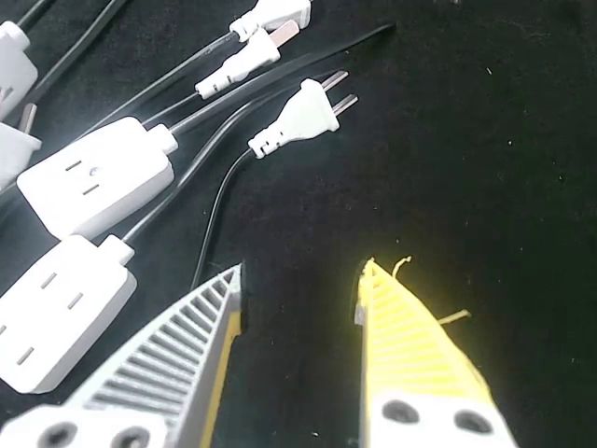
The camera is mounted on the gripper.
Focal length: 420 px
**how about the spot at column 539, row 360, is it farther than 300 millimetres from the camera
(a) Yes
(b) No**
(b)

**Has the spot at column 558, row 359 got more than 71 millimetres of space between it and the camera?
(a) No
(b) Yes**
(b)

**dist the spot at column 475, row 162 to the spot at column 558, row 359?
(a) 91 millimetres
(b) 59 millimetres**
(a)

**Let me know the depth of the spot at column 249, row 121.
(a) 192 millimetres
(b) 299 millimetres**
(a)

**Would you say the spot at column 270, row 371 or the spot at column 475, row 162 is farther from the camera?
(a) the spot at column 475, row 162
(b) the spot at column 270, row 371**
(a)

**Is the camera more than 210 millimetres away from the spot at column 414, row 383?
(a) Yes
(b) No**
(b)

**What distance separates the spot at column 300, row 187 from the spot at column 539, row 360?
(a) 258 millimetres
(b) 57 millimetres
(c) 121 millimetres
(d) 551 millimetres**
(c)

**How far from the camera would you say the spot at column 300, row 187 is?
(a) 188 millimetres
(b) 406 millimetres
(c) 87 millimetres**
(a)

